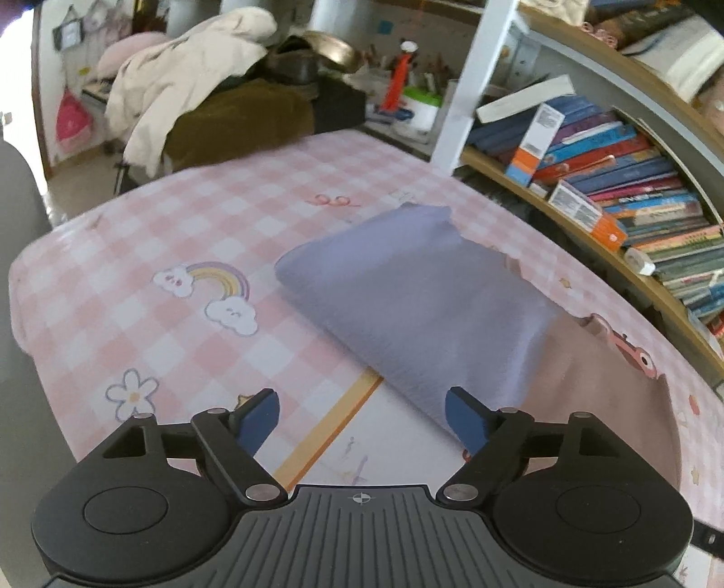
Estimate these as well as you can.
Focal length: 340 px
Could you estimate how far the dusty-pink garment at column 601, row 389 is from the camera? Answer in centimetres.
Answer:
26.3 centimetres
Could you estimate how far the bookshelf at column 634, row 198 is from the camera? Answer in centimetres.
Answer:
40.6 centimetres
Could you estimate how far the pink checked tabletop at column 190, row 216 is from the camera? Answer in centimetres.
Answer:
29.6 centimetres
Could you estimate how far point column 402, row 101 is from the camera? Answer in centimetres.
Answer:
54.5 centimetres
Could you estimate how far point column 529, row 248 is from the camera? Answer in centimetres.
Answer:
42.3 centimetres
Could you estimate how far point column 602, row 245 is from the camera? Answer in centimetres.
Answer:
43.7 centimetres
